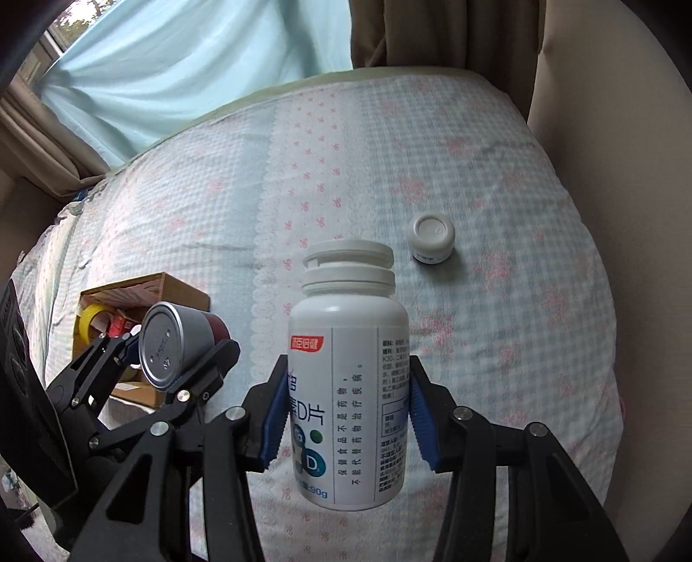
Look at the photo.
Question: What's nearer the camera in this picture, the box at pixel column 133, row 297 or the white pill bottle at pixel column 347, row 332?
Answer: the white pill bottle

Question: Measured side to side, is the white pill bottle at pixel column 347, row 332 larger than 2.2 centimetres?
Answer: yes

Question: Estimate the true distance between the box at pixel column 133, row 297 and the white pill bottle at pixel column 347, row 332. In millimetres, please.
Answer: ~438 millimetres

